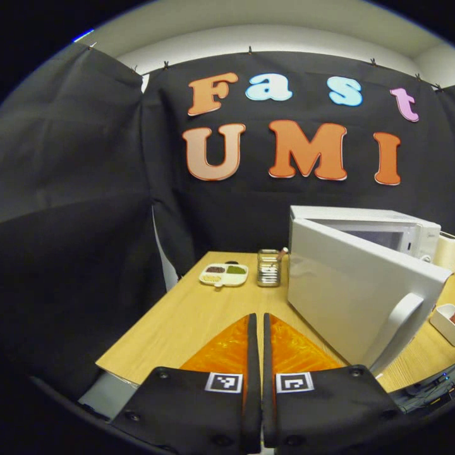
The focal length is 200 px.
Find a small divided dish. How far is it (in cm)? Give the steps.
Position in the image: (221, 275)
Endpoints: (199, 275), (248, 275)
Span in the image = 248 - 199 = 49 px
Actual span: about 17.4 cm
Depth = focal length * actual span / span in the image = 200 * 17.4 / 49 = 71.0 cm
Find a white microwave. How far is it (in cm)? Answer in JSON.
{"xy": [392, 229], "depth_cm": 43.4}
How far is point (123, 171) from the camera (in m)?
0.806
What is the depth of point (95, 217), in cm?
63.7
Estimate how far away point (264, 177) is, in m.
0.903
